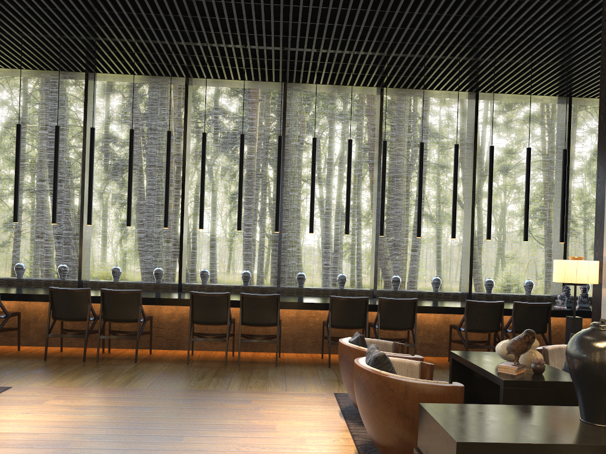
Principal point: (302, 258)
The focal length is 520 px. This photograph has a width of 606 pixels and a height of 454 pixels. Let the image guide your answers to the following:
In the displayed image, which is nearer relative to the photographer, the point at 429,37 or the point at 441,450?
the point at 441,450

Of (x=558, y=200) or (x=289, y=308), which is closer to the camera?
(x=289, y=308)

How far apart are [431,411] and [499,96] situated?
7.07 metres

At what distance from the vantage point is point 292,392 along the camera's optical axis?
488cm

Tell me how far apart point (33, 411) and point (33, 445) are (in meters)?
0.77

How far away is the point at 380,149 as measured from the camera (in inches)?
320

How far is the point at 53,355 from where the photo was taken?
6.18 metres

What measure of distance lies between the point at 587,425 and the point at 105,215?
20.6m

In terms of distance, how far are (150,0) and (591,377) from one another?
18.2 feet

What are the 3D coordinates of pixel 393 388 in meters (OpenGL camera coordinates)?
(0.52, -0.76, -3.02)

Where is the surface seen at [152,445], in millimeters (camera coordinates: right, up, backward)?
(-976, -1221, -3409)

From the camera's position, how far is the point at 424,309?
21.6ft

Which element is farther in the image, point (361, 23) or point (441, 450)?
point (361, 23)

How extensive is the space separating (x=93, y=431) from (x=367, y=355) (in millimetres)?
1962

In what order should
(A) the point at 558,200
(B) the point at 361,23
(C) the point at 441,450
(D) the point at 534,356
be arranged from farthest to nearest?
(A) the point at 558,200
(B) the point at 361,23
(D) the point at 534,356
(C) the point at 441,450

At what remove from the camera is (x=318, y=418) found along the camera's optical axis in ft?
13.4

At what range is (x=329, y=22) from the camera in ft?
20.0

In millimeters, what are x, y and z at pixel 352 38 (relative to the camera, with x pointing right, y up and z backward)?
(616, 2734, -6526)

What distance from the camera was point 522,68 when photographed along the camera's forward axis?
714cm

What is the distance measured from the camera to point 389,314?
6.15 meters

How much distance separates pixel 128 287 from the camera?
7.99 metres

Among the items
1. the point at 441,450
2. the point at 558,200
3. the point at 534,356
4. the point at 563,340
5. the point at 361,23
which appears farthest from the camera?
the point at 558,200

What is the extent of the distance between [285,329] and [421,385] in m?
3.98
